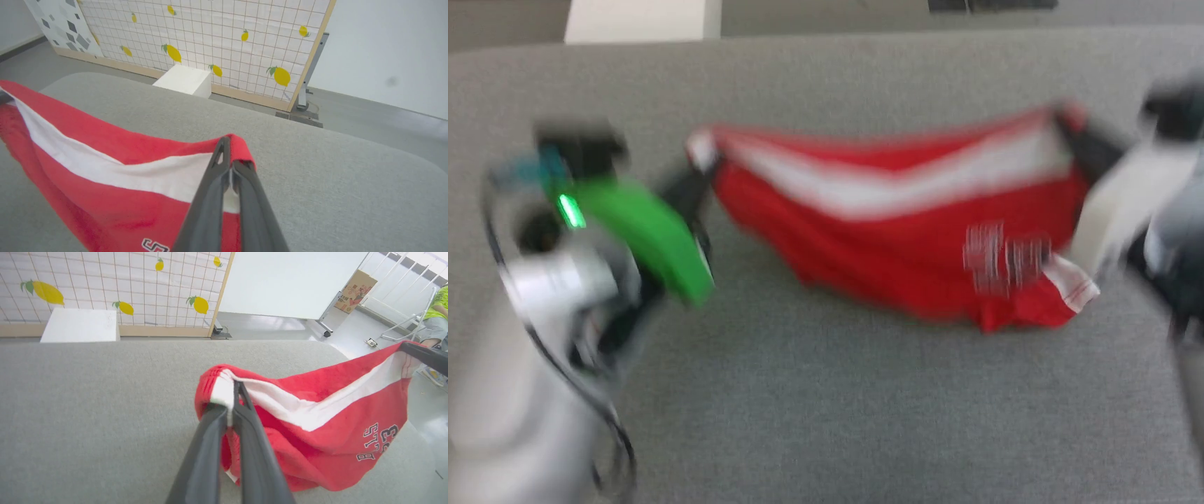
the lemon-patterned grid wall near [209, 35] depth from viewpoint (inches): 31.9
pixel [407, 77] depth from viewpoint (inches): 31.0
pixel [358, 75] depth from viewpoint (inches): 34.1
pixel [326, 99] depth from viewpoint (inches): 41.3
